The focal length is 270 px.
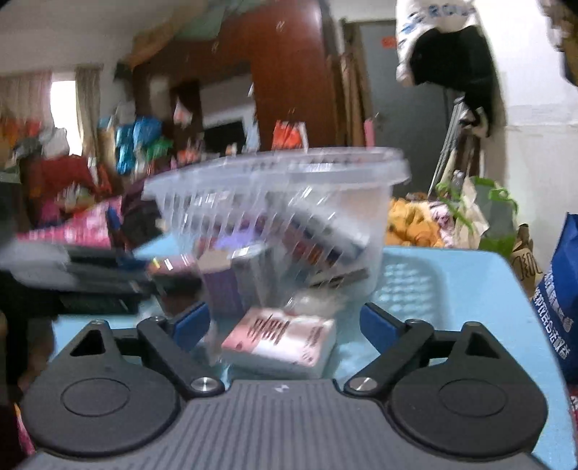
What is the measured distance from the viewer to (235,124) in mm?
2891

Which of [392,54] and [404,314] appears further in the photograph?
[392,54]

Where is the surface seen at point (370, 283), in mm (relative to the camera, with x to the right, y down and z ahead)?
(80, 40, 245)

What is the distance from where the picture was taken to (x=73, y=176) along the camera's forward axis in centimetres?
232.3

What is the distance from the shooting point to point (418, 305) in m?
0.22

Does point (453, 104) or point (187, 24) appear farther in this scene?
point (187, 24)

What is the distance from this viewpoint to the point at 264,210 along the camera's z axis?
8.98 inches

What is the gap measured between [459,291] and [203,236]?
27.2cm

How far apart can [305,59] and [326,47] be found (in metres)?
0.25

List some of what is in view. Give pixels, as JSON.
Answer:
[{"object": "pink-and-white box", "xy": [280, 340]}]

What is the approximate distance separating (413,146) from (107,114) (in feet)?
12.99

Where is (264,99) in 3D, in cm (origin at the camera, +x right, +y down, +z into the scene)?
(-20.6, -138.9, 238.5)

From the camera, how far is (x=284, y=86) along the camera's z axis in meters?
2.25

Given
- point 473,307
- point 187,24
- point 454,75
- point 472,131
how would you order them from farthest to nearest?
point 187,24, point 472,131, point 454,75, point 473,307

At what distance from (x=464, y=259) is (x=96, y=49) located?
4.64 m

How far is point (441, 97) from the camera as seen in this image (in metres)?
2.01

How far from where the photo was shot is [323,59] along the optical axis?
2014mm

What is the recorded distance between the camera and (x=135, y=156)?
2839 millimetres
